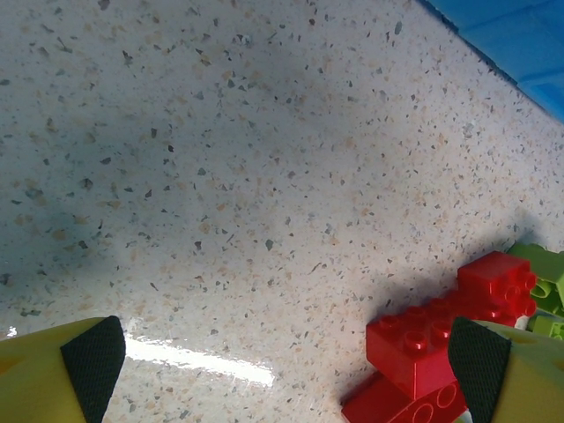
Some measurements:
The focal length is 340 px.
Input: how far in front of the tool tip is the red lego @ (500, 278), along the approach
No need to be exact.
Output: 7 cm
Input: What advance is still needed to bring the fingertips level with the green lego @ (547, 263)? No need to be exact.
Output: 8 cm
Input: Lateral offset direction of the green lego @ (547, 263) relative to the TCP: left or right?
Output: Right
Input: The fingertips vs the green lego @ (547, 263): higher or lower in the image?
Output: Lower
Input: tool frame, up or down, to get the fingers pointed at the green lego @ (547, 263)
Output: Down
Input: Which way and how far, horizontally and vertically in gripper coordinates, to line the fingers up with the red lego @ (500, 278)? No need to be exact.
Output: Right by 11 cm; down by 4 cm
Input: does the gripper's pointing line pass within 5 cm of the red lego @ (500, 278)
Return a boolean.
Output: False
